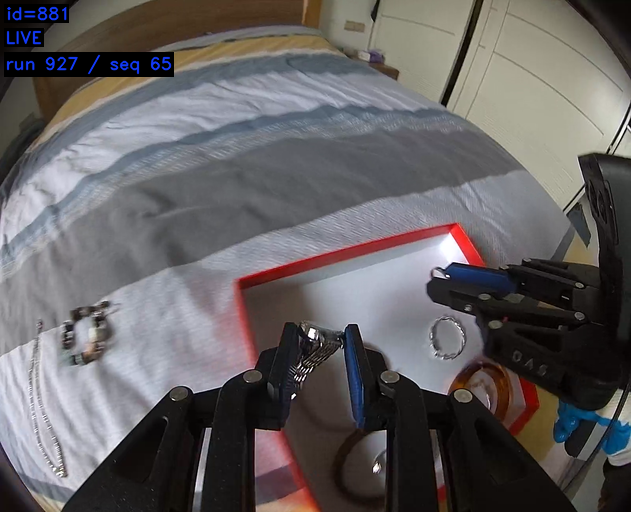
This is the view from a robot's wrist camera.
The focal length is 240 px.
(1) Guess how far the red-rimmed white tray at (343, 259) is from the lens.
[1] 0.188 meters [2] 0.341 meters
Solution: 1
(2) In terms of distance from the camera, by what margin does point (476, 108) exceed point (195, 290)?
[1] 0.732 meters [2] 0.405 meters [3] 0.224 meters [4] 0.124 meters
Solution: 1
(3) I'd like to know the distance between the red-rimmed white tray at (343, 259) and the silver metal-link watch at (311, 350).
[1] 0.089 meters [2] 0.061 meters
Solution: 1
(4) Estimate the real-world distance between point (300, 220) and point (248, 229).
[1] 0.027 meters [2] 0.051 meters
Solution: 2
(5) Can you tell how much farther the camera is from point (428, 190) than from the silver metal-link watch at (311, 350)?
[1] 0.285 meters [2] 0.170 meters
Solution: 2
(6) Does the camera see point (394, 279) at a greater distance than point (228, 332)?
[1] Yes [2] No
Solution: 1
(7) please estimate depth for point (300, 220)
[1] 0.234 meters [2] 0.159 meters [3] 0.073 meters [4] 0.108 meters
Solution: 1
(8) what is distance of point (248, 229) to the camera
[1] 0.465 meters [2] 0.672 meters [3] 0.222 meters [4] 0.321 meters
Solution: 3
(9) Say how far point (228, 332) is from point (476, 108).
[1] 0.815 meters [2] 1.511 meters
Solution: 2
